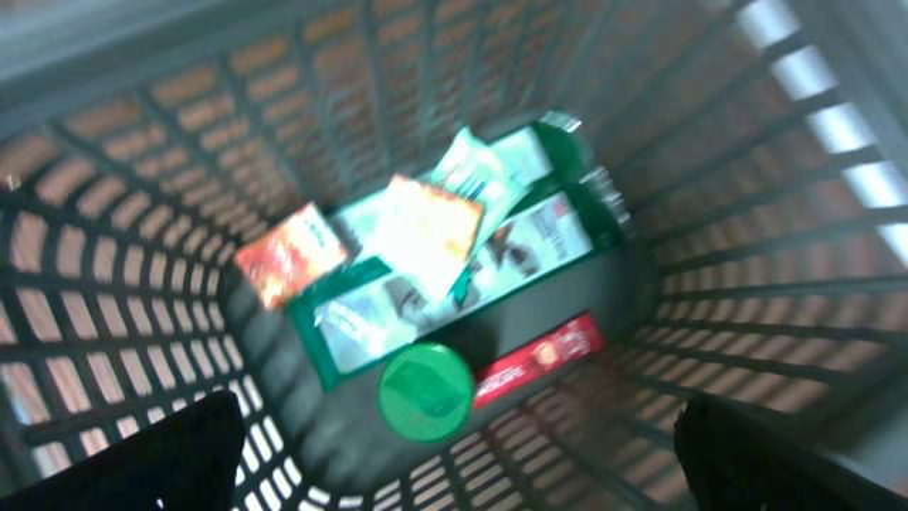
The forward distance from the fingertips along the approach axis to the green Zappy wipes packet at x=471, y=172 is 0.319 m.
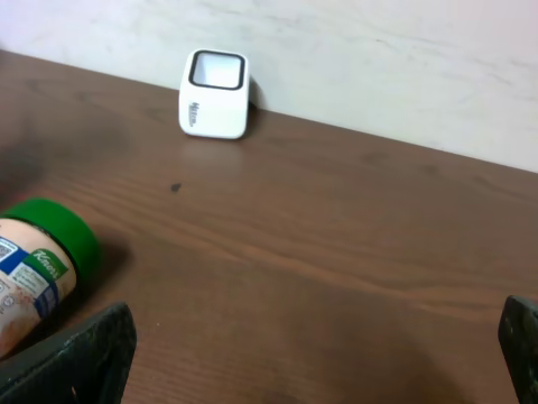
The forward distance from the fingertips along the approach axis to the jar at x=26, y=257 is 0.104 m.
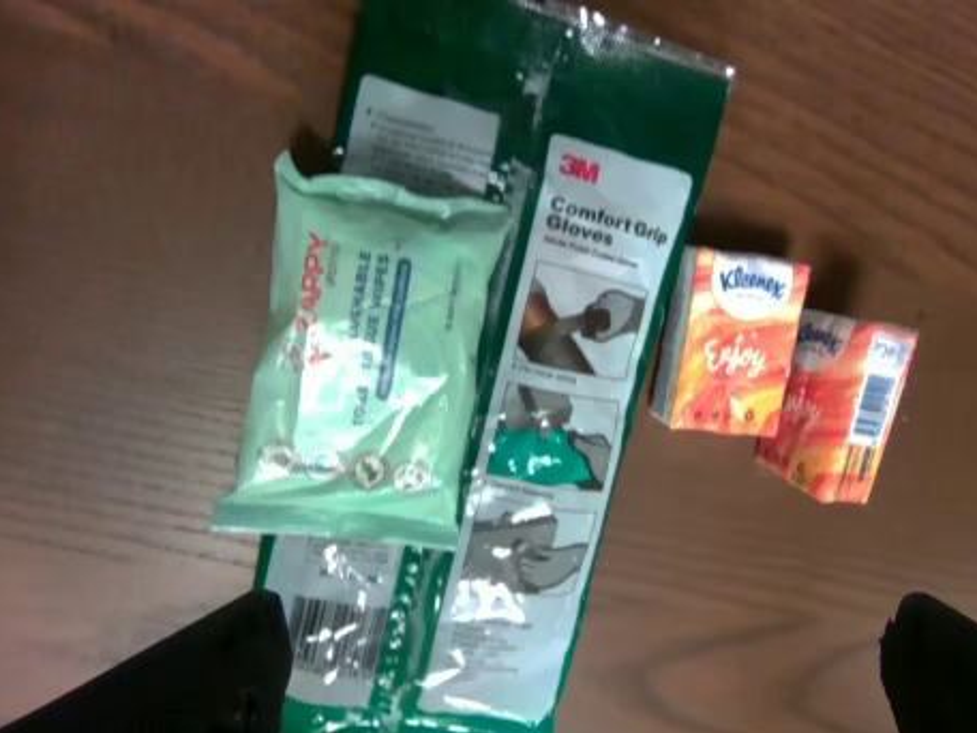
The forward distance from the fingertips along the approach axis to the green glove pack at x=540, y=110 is 0.203 m.
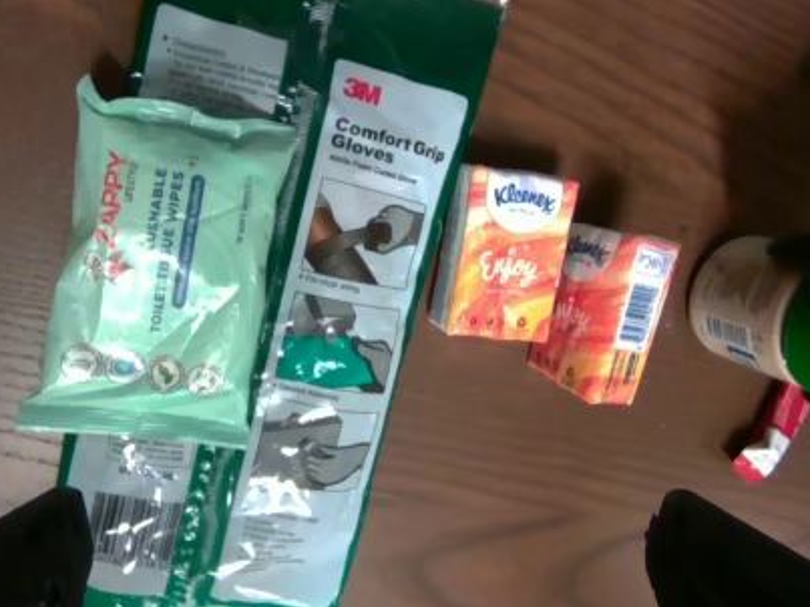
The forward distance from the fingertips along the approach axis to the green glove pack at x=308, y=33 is 0.202 m.
